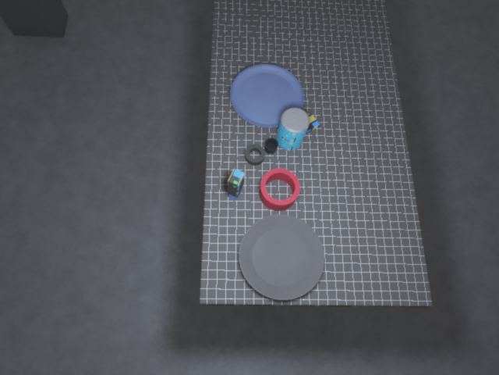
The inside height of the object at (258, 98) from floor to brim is 15 mm.
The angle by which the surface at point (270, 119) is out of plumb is 90°.
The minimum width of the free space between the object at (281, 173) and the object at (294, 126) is 77 mm.
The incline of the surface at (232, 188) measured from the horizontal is 90°.
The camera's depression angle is 68°.
